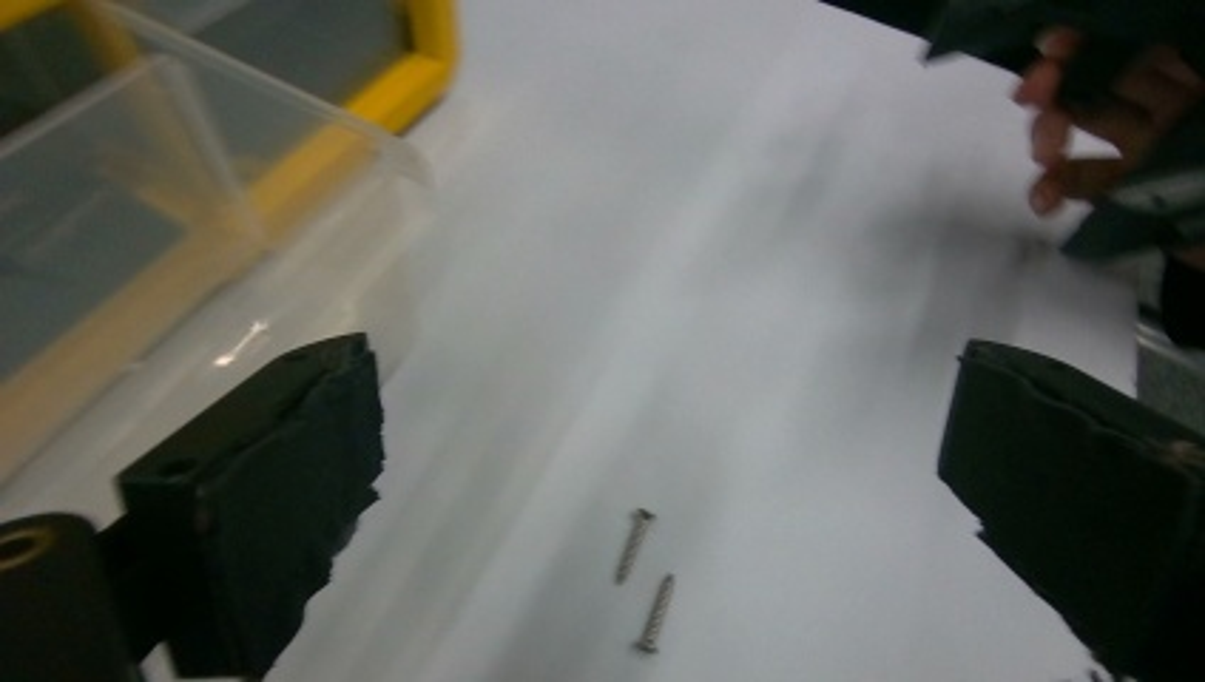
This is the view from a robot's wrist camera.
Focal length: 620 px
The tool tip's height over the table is 10.6 cm.
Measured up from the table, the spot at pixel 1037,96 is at 7.5 cm.
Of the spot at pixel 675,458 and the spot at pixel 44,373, the spot at pixel 44,373 is higher.
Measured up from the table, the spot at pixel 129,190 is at 7.4 cm.
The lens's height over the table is 20.6 cm.
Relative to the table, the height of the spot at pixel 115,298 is 4.4 cm.
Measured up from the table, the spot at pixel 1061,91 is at 8.0 cm.
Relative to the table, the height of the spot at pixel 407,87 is 2.3 cm.
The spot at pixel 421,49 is 2.7 cm above the table.
